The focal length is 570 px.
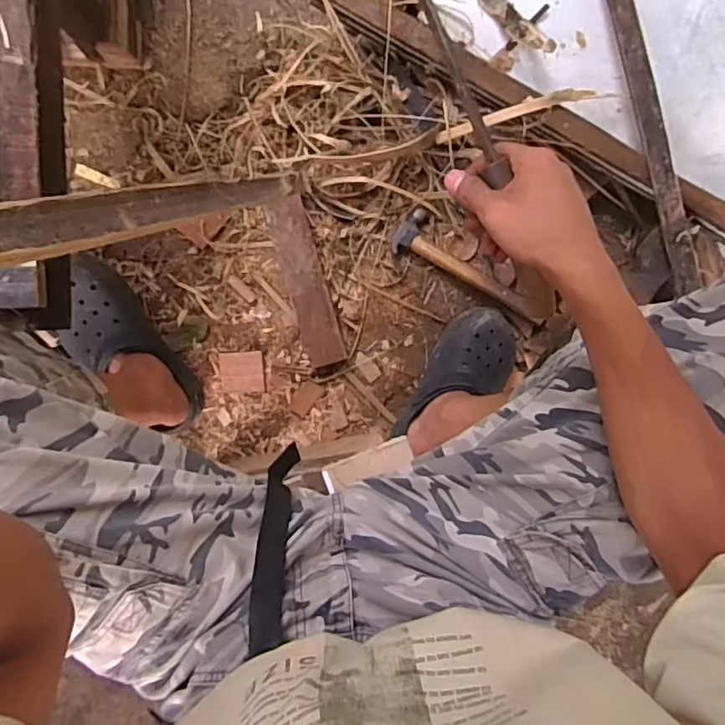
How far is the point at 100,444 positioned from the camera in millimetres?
477

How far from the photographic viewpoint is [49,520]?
16.00 inches

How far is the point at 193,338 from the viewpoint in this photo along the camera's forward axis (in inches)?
33.53

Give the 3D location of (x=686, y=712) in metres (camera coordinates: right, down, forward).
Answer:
(0.174, 0.188, 0.309)

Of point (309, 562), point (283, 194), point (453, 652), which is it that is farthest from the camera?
point (283, 194)

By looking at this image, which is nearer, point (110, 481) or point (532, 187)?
point (532, 187)

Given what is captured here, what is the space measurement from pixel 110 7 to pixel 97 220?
0.531 meters

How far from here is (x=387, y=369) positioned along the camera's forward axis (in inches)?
34.73

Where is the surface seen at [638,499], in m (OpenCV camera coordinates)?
(0.201, 0.100, 0.419)

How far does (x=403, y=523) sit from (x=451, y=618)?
121 mm

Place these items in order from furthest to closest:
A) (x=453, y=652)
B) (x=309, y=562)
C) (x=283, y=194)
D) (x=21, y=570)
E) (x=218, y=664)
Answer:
(x=283, y=194)
(x=309, y=562)
(x=218, y=664)
(x=453, y=652)
(x=21, y=570)

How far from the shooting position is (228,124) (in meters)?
0.824

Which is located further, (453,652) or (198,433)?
(198,433)

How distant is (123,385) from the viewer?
2.281 feet

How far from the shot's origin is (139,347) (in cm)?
75.8

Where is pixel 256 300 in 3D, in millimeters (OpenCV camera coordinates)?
(-159, -92, 861)

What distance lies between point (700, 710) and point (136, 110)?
0.885 metres

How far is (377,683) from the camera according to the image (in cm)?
34.0

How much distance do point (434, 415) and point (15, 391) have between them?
481 mm

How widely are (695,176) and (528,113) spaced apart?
28.1cm

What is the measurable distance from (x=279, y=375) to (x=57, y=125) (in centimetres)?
44.4

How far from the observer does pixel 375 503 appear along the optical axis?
530 mm

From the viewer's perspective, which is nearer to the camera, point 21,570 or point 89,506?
point 21,570
